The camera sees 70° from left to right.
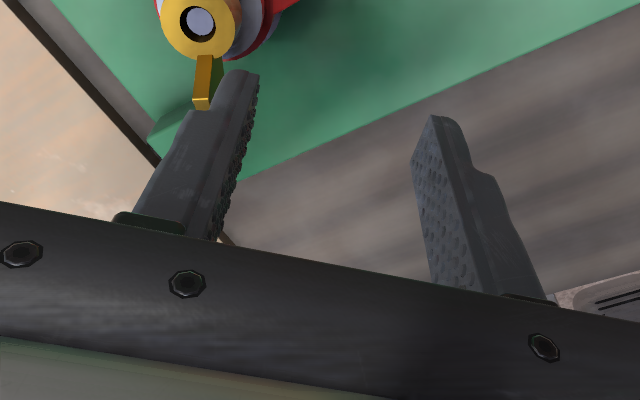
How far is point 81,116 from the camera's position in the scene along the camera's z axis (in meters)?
0.238

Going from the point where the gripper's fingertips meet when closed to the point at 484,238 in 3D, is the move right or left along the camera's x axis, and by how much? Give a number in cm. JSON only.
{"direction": "right", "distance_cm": 3.0}

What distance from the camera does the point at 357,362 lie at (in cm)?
5.7

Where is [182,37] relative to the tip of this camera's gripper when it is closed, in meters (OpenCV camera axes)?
(-0.048, -0.023, -0.013)

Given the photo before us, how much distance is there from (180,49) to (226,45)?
0.047ft

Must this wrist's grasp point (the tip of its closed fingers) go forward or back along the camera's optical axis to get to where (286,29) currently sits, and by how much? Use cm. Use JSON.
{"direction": "forward", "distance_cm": 4.4}

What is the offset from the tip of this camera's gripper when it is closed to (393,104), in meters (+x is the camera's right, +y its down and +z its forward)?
(0.028, -0.018, 0.063)

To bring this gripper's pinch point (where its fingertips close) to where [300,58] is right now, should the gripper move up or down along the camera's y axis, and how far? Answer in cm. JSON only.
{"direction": "up", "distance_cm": 3.6}

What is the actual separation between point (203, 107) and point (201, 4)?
0.029 meters

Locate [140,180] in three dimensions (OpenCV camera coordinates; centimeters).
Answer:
(-10.2, -1.1, 26.2)

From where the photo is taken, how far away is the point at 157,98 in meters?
0.217

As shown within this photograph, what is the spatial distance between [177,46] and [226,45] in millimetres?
15

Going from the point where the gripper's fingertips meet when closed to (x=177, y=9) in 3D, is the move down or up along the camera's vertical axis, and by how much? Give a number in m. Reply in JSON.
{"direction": "up", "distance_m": 0.029}

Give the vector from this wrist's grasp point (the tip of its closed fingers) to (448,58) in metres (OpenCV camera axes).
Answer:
(0.049, -0.035, 0.048)

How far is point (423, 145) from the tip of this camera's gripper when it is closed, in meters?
0.028

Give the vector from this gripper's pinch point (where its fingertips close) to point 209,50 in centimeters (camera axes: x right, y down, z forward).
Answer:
(-4.0, -2.0, -1.0)

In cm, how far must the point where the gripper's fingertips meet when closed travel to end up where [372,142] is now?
10.2

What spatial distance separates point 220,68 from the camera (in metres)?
0.148

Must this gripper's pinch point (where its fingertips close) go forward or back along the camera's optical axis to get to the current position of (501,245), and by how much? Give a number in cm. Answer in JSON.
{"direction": "back", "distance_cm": 4.9}

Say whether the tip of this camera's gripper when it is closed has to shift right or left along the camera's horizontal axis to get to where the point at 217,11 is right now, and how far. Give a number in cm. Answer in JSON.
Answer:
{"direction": "left", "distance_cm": 3.6}
